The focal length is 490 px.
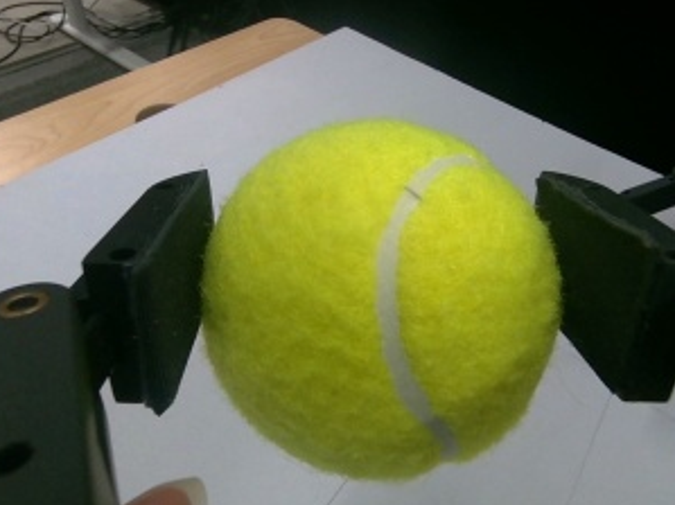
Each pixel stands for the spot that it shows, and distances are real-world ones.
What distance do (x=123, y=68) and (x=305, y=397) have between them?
1.926 meters

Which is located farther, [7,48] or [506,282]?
[7,48]

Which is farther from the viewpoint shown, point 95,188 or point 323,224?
point 95,188

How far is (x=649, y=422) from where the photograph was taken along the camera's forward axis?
0.279 m

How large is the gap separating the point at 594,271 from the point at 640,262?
1.2cm

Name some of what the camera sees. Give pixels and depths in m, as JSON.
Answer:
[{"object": "ball", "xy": [382, 300], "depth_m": 0.060}]

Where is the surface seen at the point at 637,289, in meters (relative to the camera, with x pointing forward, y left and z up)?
(0.077, -0.048, -0.006)

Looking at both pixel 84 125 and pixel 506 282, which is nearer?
pixel 506 282

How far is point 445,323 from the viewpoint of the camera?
6.1cm

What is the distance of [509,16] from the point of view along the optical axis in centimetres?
105.5

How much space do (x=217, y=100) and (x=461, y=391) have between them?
1.389 ft

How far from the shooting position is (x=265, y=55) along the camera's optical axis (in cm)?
55.0

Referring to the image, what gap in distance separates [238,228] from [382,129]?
26 mm

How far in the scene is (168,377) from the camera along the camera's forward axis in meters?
0.082

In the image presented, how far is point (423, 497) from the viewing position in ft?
0.771

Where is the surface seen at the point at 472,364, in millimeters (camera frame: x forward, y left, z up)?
(64, -18, -15)

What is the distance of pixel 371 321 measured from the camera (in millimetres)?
60

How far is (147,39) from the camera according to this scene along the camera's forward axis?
75.63 inches
